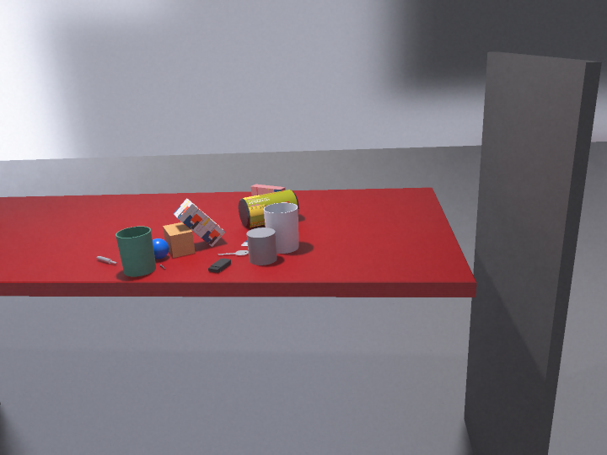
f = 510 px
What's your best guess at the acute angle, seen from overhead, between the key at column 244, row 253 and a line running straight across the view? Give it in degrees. approximately 2 degrees
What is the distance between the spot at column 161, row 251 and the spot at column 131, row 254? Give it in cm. approximately 7.5 cm
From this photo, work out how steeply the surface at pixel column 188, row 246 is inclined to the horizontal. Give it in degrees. approximately 90 degrees
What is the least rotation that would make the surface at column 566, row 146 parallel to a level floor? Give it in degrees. approximately 90 degrees
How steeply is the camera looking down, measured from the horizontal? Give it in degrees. approximately 20 degrees
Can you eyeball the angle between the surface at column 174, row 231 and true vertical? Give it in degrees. approximately 88 degrees
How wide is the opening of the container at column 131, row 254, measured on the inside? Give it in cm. approximately 5.7 cm
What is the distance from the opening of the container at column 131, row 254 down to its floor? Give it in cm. approximately 6.8 cm
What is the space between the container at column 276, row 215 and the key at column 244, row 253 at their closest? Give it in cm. approximately 4.0 cm
